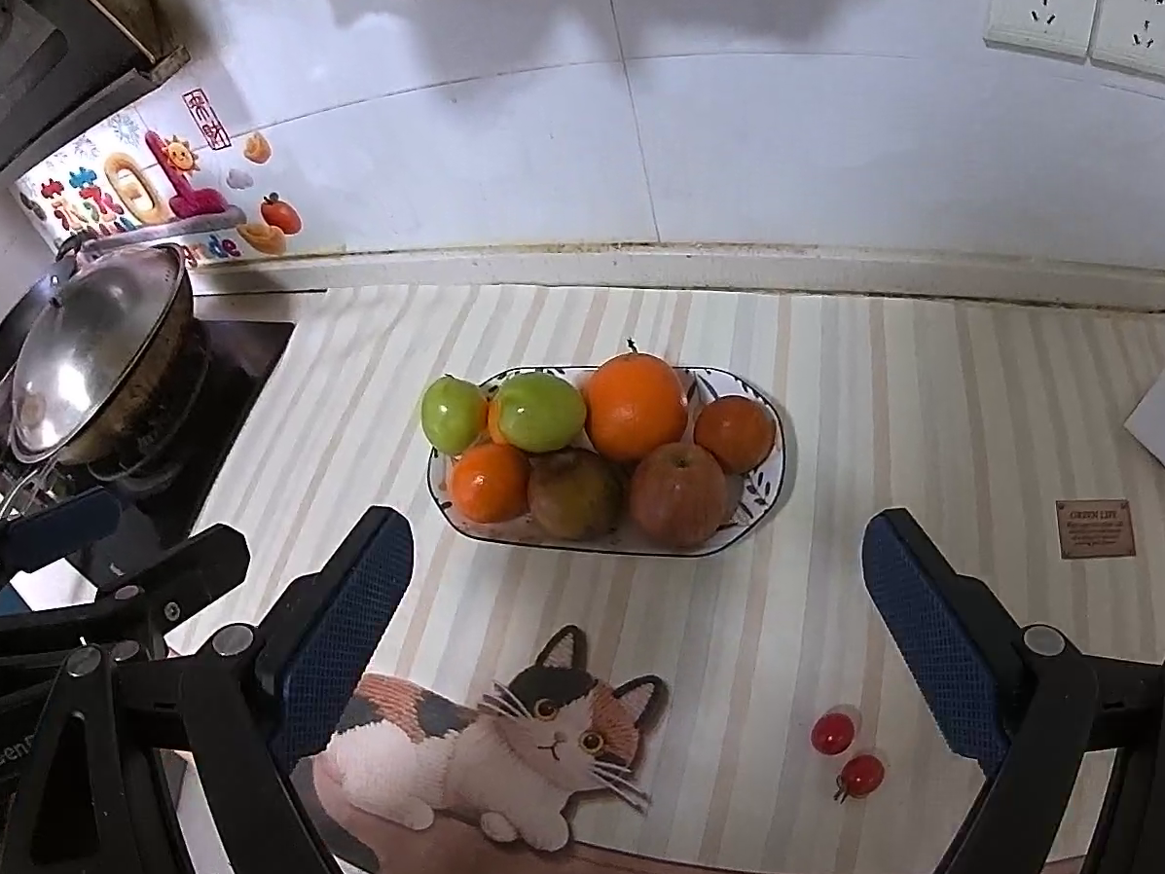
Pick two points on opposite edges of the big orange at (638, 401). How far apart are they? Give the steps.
Actual size ≈ 7.2 cm
Endpoints: (586, 428), (680, 381)
Apparent size = √((680 − 586)² + (428 − 381)²) = 105 px
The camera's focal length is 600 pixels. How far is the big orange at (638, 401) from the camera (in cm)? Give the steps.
Depth = focal length × actual size / apparent size = 600 × 7.2 / 105 = 41.1 cm
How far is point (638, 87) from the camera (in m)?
0.426
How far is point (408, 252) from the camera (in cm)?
61.9
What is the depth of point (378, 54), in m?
0.429
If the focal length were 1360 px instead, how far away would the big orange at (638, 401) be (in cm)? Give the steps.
Depth = focal length × actual size / apparent size = 1360 × 7.2 / 105 = 93.3 cm
